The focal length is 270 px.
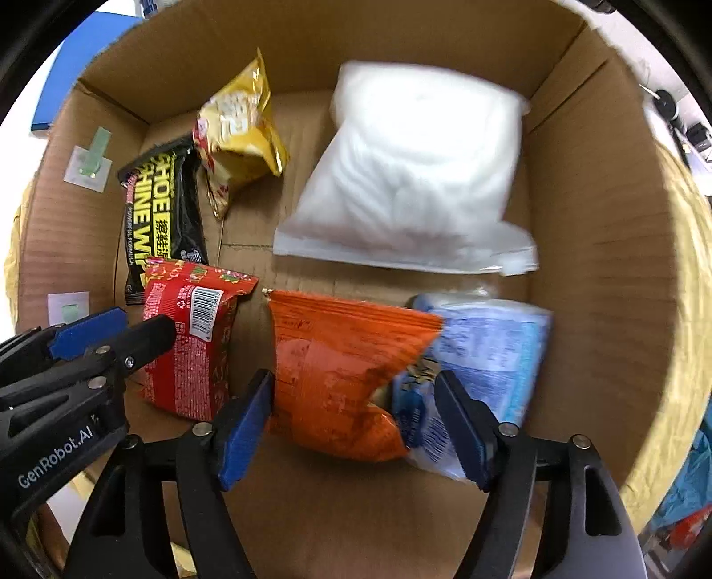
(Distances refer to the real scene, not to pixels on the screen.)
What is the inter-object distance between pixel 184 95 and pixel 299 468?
0.861 feet

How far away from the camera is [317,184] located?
8.9 cm

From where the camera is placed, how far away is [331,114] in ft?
0.424

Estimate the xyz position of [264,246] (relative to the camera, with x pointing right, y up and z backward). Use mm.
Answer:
(-46, 30, -138)

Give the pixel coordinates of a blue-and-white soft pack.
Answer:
(494, 352)

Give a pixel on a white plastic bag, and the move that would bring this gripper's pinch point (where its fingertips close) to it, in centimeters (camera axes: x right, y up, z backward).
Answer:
(418, 178), offset (1.9, 7.4, 5.4)

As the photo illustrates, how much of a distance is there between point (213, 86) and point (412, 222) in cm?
17.6

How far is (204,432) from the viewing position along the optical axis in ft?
0.218

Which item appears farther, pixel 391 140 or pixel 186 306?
pixel 186 306

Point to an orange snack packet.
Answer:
[338, 365]

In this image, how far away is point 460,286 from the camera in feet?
0.418

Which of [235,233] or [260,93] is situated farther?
[235,233]

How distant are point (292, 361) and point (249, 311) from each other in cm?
5.5

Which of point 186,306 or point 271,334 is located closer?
point 186,306

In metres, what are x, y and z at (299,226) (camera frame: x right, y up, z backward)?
(-0.021, 0.029, -0.102)

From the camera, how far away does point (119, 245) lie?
0.483 ft

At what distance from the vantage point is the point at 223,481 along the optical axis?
0.055 m

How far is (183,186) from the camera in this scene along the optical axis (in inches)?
4.97

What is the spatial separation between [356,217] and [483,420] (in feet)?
0.257

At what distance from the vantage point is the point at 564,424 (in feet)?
0.315
